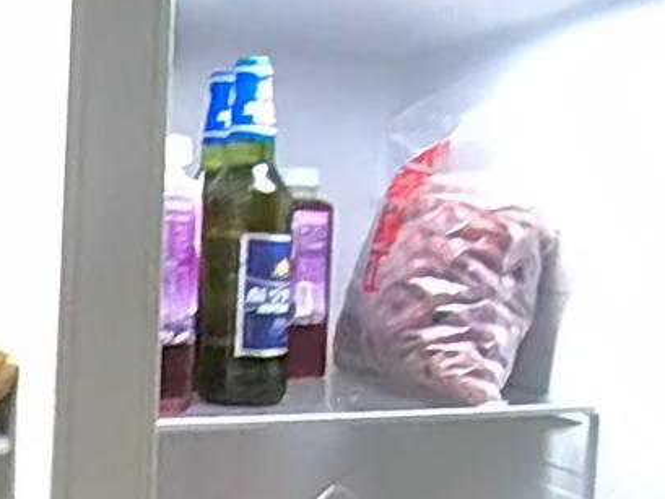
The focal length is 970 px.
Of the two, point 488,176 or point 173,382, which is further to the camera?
point 488,176

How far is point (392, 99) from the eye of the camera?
3.168 ft

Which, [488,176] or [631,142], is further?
[488,176]

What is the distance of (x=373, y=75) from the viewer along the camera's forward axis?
3.124 feet

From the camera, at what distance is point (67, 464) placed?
46.1 centimetres

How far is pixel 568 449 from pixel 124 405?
0.466m

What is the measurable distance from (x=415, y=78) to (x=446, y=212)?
19.1 centimetres

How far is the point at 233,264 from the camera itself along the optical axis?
739mm

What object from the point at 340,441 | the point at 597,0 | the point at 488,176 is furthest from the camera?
the point at 340,441

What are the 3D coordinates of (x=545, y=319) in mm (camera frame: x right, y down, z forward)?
(186, 61, 835)

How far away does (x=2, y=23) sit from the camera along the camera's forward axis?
31.26 inches

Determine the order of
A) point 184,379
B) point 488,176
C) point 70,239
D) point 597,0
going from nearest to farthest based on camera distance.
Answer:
1. point 70,239
2. point 184,379
3. point 597,0
4. point 488,176

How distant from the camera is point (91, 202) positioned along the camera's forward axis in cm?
46.1

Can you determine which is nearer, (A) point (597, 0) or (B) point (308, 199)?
(A) point (597, 0)

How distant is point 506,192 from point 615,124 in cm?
15.4

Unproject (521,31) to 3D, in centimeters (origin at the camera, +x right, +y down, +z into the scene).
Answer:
(16.5, -19.0, 83.6)

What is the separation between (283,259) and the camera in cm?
73.2

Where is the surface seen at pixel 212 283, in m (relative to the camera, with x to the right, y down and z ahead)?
(-0.092, 0.026, 0.745)

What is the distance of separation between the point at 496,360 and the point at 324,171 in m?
0.329

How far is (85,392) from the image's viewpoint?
461mm

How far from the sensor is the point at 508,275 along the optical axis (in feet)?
2.629

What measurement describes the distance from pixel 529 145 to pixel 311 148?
28.4 centimetres

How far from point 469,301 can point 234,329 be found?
20.3cm
